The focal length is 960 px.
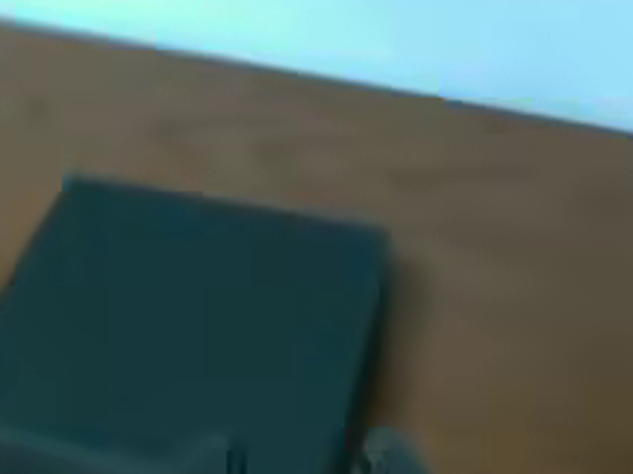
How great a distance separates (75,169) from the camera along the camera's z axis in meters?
0.73

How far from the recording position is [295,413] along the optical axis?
18.90 inches

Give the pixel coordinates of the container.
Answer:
[166, 375]

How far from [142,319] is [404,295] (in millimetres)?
192

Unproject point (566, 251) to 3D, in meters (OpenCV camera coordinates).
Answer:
(0.172, 0.009, 0.665)

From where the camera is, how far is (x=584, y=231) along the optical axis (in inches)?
26.71

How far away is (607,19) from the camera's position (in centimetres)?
69.1

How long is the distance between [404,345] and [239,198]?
0.17 meters

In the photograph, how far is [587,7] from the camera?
68.8cm

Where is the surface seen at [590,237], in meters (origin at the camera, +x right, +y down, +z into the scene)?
(0.191, -0.001, 0.676)

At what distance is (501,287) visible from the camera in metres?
0.64

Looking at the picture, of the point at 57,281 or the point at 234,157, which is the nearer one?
the point at 57,281

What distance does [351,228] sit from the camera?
0.57m

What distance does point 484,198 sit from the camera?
0.70 m

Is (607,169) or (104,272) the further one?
(607,169)

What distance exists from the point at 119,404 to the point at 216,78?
0.39 m

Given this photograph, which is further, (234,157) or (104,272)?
(234,157)

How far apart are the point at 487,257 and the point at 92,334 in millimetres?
282
